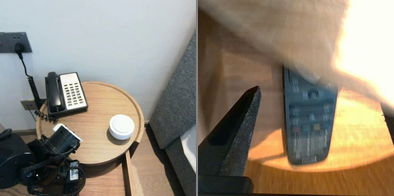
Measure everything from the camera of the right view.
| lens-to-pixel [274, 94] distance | 6 inches |
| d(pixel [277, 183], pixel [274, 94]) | 4 inches |
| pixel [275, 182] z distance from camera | 8 inches |
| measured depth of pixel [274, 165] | 8 inches |
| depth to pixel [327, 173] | 9 inches |
